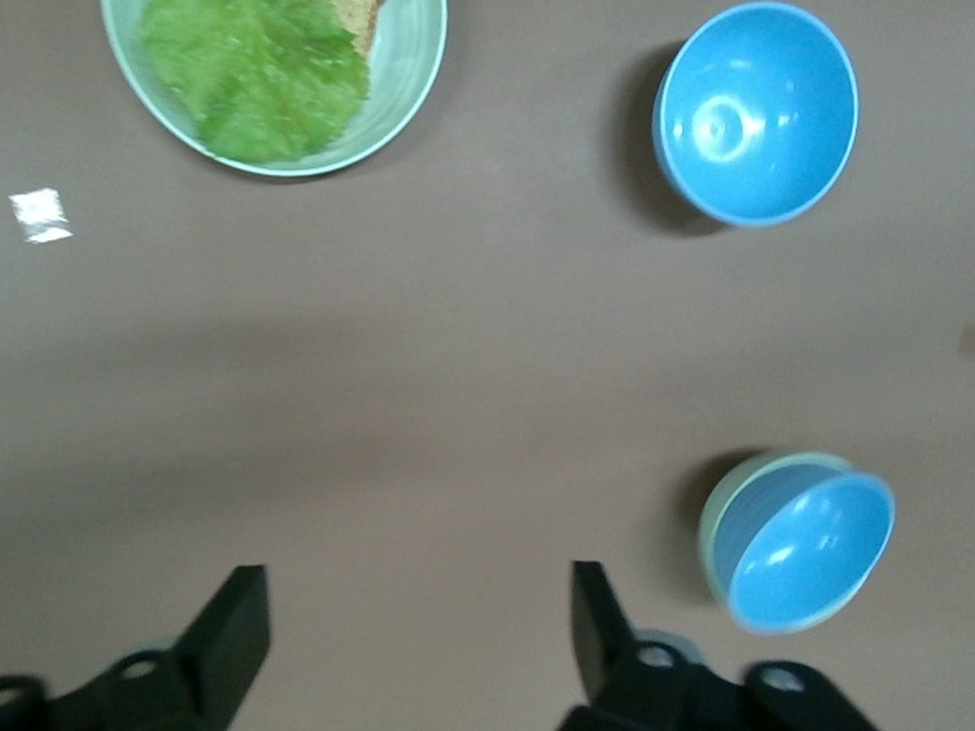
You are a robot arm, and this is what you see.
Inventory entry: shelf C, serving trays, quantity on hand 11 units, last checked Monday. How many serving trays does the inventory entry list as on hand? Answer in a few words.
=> 11 units
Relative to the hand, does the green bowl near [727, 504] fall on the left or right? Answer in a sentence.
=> The lateral correction needed for the green bowl near [727, 504] is to the right.
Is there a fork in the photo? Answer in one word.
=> No
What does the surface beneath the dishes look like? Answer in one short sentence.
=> It is a plain, smooth, greyish-brown surface.
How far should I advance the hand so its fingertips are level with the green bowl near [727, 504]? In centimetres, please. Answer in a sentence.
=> The along-axis distance from the fingertips to the green bowl near [727, 504] works out to 28.1 centimeters.
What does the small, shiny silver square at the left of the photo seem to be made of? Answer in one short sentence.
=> It seems to be made of metal foil.
